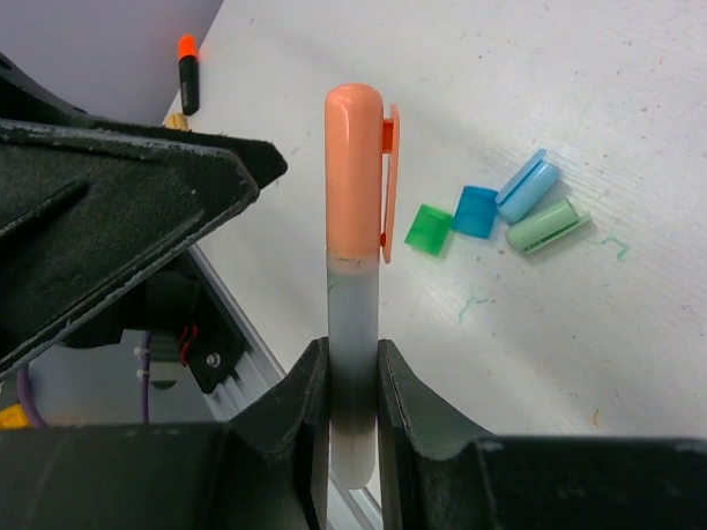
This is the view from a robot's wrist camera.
Query: How distant is the spot at pixel (161, 159) from the mint cap at (548, 225)? Report lengths in centimeters.
Result: The mint cap at (548, 225) and the spot at pixel (161, 159) are 21.7 centimetres apart.
Query: What's the depth to the light blue cap at (527, 185)? Report lengths in centimeters.
Result: From the lens, the light blue cap at (527, 185) is about 26.4 centimetres away.
Query: how far between the spot at pixel (486, 246) and the marker at (351, 326)
Report lengths in centimeters.
Result: A straight line from the spot at pixel (486, 246) to the marker at (351, 326) would be 19.8 centimetres long.
Query: depth of the mint cap at (548, 225)
Report lengths in centimeters.
Result: Along the camera's viewing axis, the mint cap at (548, 225) is 25.4 centimetres out.
Query: What's the range from the camera to the marker at (351, 326)? Report lengths in centimeters.
Result: Measured from the camera, the marker at (351, 326) is 12.0 centimetres away.
Query: the camera and the green cap at (429, 229) less than 13 centimetres apart?
Result: no
